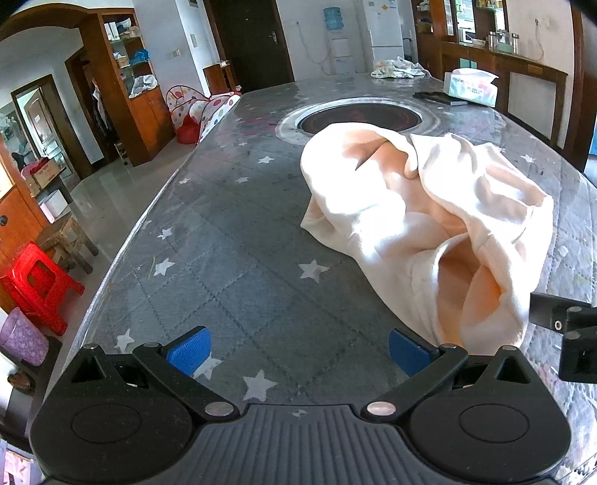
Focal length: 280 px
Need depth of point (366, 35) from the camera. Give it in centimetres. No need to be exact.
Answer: 288 centimetres
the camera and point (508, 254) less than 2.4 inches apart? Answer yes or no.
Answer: No
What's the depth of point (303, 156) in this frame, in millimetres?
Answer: 247 millimetres
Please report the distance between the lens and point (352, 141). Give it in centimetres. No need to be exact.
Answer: 27 centimetres
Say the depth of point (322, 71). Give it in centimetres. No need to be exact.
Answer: 359 centimetres
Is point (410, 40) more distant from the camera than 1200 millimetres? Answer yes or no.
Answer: Yes
